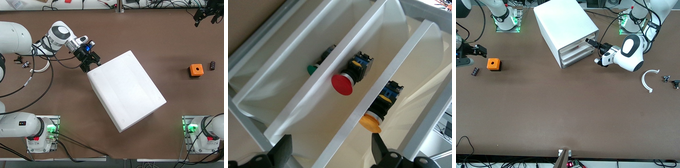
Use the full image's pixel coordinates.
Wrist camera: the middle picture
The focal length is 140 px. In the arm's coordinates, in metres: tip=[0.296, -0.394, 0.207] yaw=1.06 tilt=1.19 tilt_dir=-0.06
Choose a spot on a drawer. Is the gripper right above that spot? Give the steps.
Drawer: pixel (392, 74)
Spot straight below the gripper: (269, 75)
Gap right in the picture ≈ 0.102 m
Gap up in the picture ≈ 0.030 m
Picture right, in the arm's axes = (cos(yaw), sin(yaw)) = (cos(1.06), sin(1.06)) = (0.489, 0.872)
Picture up, in the arm's axes = (-sin(yaw), cos(yaw)) = (-0.872, 0.489)
Move = gap right · picture right + gap up · picture up = 0.102 · (0.489, 0.872) + 0.030 · (-0.872, 0.489) = (0.024, 0.104) m
Target = tip + move = (0.296, -0.394) + (0.024, 0.104) = (0.320, -0.290) m
Distance to move = √(0.024² + 0.104²) = 0.107 m
Lined up (within 0.02 m)? 0.107 ≥ 0.02, so no
